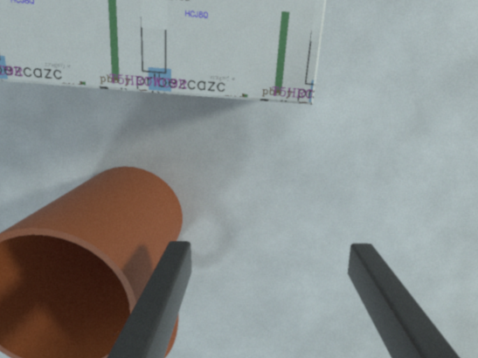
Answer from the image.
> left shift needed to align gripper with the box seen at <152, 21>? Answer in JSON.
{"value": true}
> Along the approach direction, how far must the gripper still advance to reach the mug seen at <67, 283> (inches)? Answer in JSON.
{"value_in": 1.3}
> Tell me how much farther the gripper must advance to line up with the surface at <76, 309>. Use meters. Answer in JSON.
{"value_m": 0.021}
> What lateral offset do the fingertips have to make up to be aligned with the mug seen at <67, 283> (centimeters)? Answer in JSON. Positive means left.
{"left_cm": 12.3}
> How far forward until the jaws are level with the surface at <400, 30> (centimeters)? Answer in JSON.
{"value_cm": 7.4}
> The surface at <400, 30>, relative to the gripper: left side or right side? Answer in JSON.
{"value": "right"}
